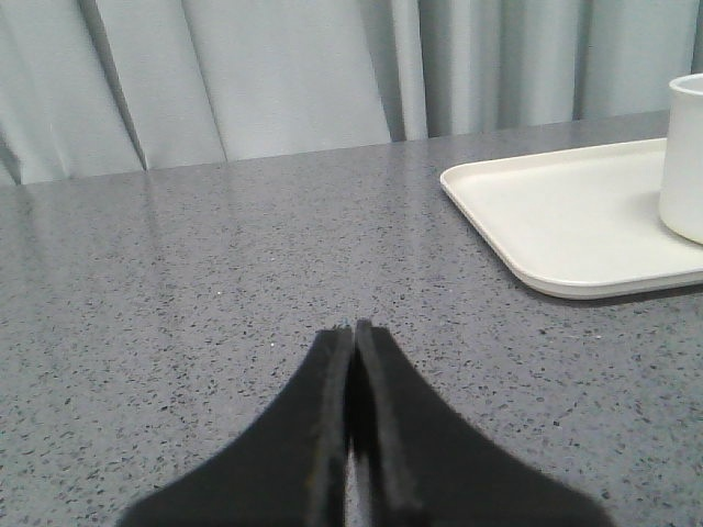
Q1. how much deeper in the frame is the spot at 115,92 than the spot at 325,484
(in mm)
A1. 498mm.

Q2. Need the closer of the spot at 24,315 and the spot at 104,448 to the camera.
A2. The spot at 104,448.

Q3. Give me the direct distance from the spot at 104,448 to the spot at 76,190. (in mm)
A3. 403mm.

Q4. how far is it the spot at 225,323 to the spot at 24,315
(in mm)
A4. 129mm.

